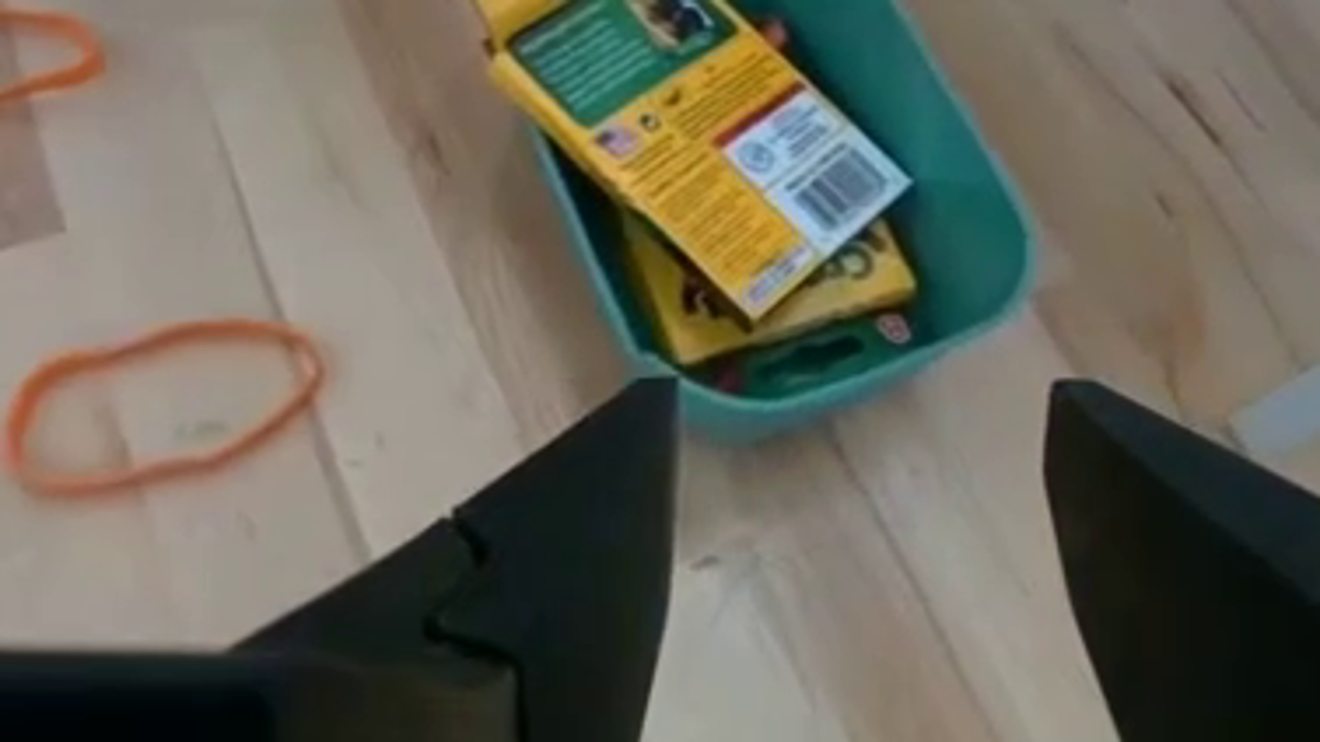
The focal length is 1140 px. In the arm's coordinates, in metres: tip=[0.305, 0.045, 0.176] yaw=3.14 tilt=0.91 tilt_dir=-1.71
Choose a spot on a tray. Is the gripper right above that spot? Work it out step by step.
Tray: at (985, 243)
Going straight down, the gripper lands at: (662, 716)
Gap right in the picture ≈ 0.075 m
Gap up in the picture ≈ 0.112 m
Picture right, in the arm's axes = (cos(yaw), sin(yaw)) = (cos(3.14), sin(3.14)) = (-1.000, 0.002)
Picture up, in the arm's axes = (-sin(yaw), cos(yaw)) = (-0.002, -1.000)
Move = gap right × picture right + gap up × picture up = 0.075 × (-1.000, 0.002) + 0.112 × (-0.002, -1.000) = (-0.075, -0.112) m
New position = tip + move = (0.305, 0.045) + (-0.075, -0.112) = (0.230, -0.067) m
Length of the move = √((-0.075)² + (-0.112)²) = 0.135 m
Lined up (within 0.02 m)? 0.135 ≥ 0.02, so no
